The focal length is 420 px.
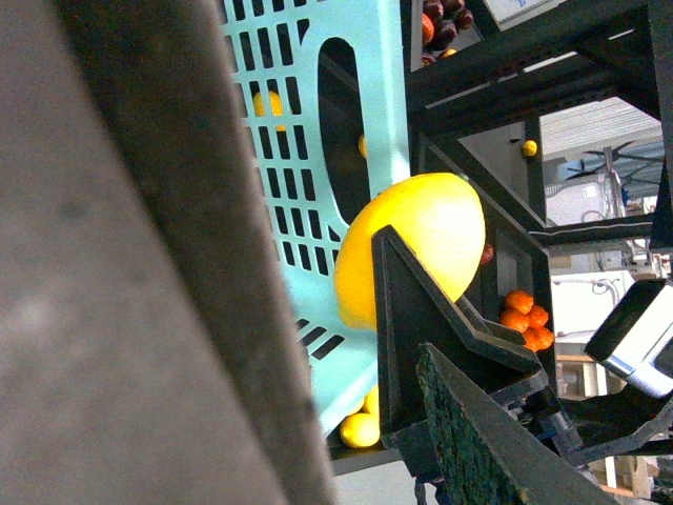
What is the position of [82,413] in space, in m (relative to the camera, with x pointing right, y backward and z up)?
(-0.062, -0.102, -0.038)

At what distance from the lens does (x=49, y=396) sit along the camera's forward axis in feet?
0.320

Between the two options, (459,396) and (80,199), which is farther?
(80,199)

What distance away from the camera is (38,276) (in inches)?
3.98

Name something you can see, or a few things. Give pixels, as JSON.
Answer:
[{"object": "smooth yellow mango", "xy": [415, 237]}]

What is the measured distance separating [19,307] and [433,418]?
3.89 inches

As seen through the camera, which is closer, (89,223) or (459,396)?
(459,396)

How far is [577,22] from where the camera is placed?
71.5 cm

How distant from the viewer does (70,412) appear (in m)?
0.100

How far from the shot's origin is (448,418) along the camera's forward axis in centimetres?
8.4

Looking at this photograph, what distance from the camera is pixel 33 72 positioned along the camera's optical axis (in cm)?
10.7

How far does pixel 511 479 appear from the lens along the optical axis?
0.061 metres

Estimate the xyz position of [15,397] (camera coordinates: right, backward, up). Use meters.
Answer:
(-0.072, -0.093, -0.031)

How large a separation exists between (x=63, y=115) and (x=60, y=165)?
0.047 ft

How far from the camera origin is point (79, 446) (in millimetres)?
100

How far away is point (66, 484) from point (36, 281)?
4.8cm

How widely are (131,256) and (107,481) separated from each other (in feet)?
0.193
